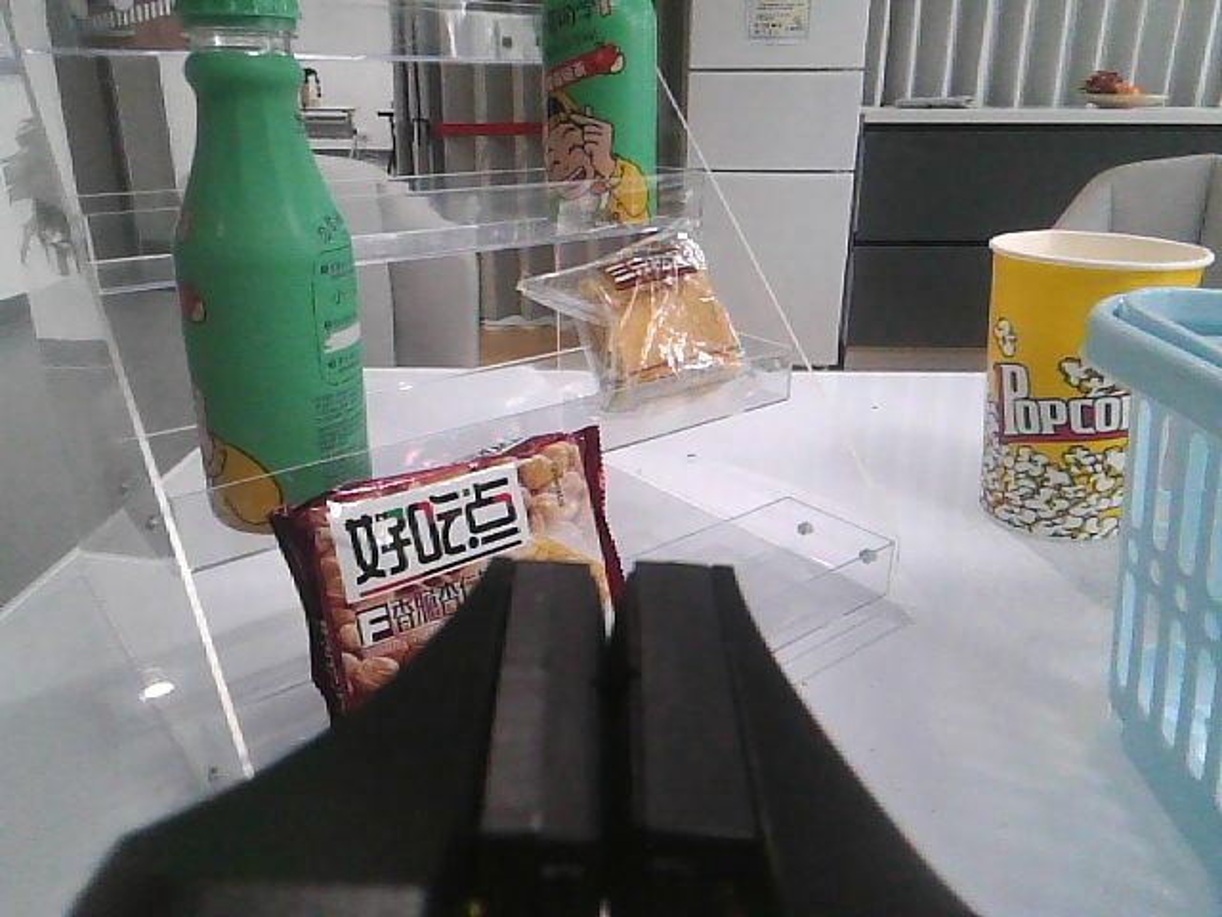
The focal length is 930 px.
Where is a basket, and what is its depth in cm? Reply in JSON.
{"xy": [1156, 339], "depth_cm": 32.8}
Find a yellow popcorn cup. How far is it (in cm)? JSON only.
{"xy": [1054, 411], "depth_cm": 56.2}
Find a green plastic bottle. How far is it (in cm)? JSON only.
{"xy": [264, 268], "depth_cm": 34.4}
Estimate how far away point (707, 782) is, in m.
0.075
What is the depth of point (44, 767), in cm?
39.7
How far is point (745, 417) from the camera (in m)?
0.811
